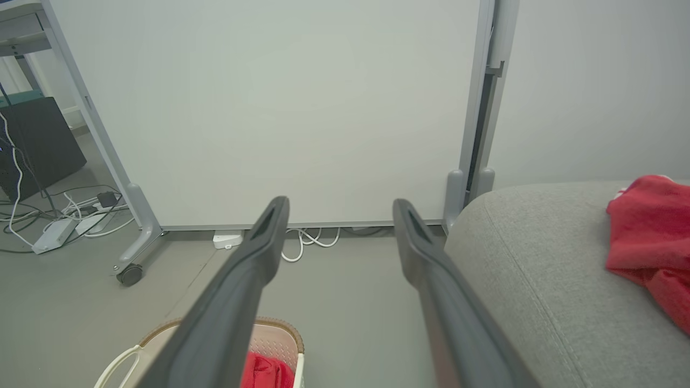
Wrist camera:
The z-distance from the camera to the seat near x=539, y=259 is 10.9 in.
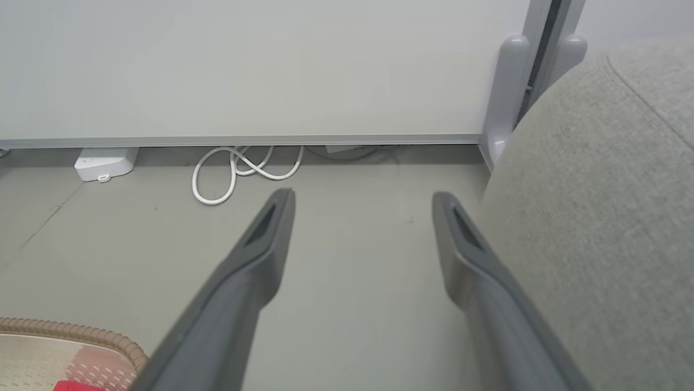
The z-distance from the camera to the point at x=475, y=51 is 18.8 in.
